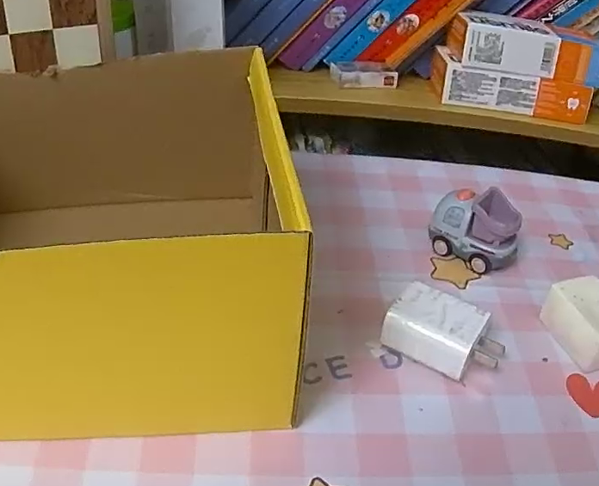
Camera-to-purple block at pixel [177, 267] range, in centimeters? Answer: This image doesn't seem to have a purple block in it.
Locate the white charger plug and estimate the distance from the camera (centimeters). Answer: [436, 329], 33.8 centimeters
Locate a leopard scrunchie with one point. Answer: This photo doesn't show any leopard scrunchie.
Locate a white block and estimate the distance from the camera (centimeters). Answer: [591, 321], 35.3 centimeters
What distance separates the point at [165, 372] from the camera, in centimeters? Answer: 27.4 centimeters
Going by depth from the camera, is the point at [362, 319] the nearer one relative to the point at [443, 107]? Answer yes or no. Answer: yes
